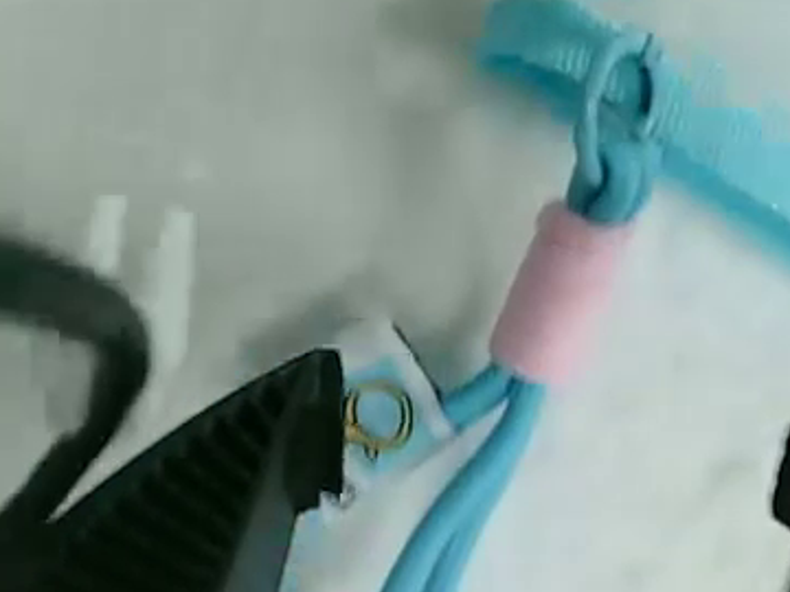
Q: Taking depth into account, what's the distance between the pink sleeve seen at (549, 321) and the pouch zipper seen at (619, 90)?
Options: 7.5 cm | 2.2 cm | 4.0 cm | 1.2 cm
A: 4.0 cm
